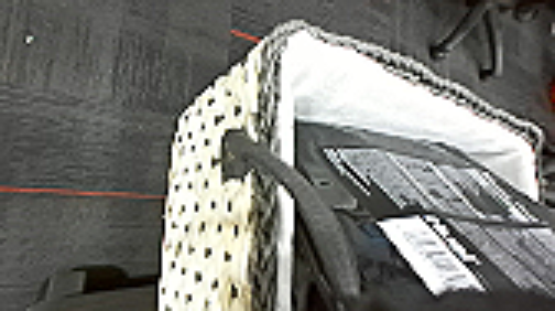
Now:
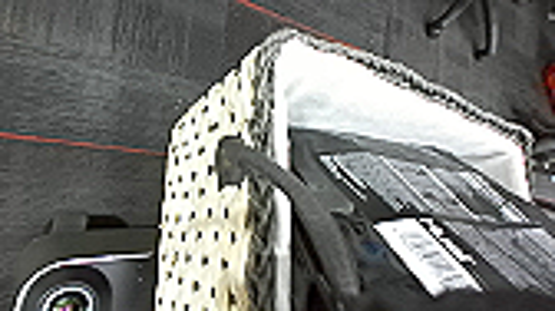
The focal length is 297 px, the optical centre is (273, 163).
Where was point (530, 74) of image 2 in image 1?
[536, 91]
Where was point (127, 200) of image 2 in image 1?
[127, 248]
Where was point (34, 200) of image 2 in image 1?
[30, 254]
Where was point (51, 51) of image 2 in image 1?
[49, 98]
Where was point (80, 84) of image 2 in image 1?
[79, 130]
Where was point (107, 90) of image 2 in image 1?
[107, 135]
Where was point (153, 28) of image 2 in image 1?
[154, 68]
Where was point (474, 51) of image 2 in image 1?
[479, 71]
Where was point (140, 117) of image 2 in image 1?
[140, 160]
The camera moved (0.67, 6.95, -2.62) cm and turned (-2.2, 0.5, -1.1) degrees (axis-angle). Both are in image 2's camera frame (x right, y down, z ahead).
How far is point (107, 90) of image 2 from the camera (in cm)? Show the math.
Match in image 1: (107, 135)
Lens distortion: small
With the camera's turn undone = (107, 135) rotated by (2.2, -0.5, 1.1) degrees = (103, 120)
Disparity in y = 120 - 90 = 30 px
Pixels from centre = 120 - 163 = -43 px
Depth = (focal length * move down - pixels from centre * move ahead) / disparity = (297 * 6.95 - (-43) * (-2.62)) / 30 = (2064.15 - 112.66) / 30 = 1951.49 / 30 = 65.0 cm
